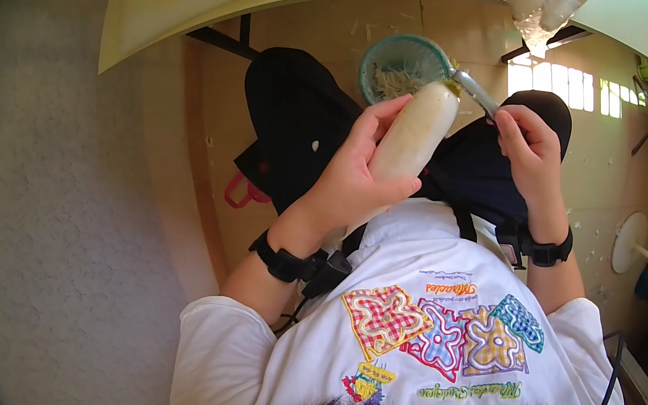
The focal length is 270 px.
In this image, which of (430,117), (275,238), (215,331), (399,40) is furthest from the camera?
(399,40)

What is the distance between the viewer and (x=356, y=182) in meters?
0.239

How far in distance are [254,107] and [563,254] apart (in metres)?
0.539

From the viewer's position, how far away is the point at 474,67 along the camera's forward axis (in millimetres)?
859

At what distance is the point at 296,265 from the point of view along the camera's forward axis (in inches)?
11.58

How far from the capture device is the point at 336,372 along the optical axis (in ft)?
0.561

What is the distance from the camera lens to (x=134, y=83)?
2.195ft

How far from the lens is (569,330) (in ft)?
0.638

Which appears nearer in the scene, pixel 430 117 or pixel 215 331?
pixel 430 117

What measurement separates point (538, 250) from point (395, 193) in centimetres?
20.5

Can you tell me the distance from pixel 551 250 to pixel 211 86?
1319 mm

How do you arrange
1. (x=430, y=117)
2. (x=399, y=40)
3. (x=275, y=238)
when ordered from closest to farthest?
(x=430, y=117), (x=275, y=238), (x=399, y=40)

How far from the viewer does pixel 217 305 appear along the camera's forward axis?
270 millimetres

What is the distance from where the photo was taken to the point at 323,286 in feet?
1.030

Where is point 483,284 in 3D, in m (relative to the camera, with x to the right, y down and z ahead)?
(0.166, 0.089, 0.240)

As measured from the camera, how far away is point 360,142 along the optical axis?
9.45 inches

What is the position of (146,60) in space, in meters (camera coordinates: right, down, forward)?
(-0.644, -0.486, 0.699)

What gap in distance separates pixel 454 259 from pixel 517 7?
0.286 metres

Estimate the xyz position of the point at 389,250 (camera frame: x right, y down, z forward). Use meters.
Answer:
(0.074, 0.056, 0.301)

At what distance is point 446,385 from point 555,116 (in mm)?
555

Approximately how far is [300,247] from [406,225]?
0.133 m

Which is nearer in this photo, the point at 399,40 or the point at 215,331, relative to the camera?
the point at 215,331
